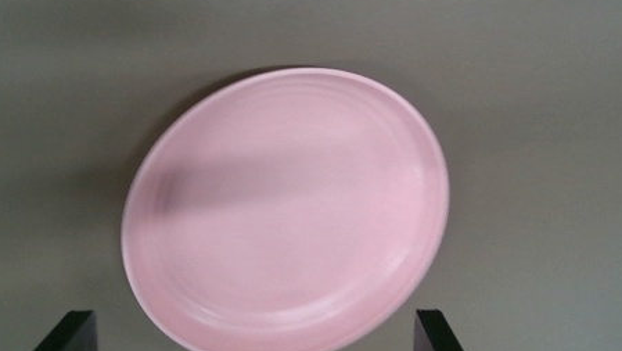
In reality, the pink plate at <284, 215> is 19.6 cm wide.
